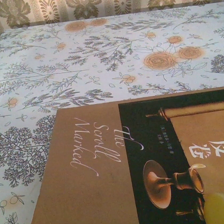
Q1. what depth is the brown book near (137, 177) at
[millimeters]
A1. 149 mm

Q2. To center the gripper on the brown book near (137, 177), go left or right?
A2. Right

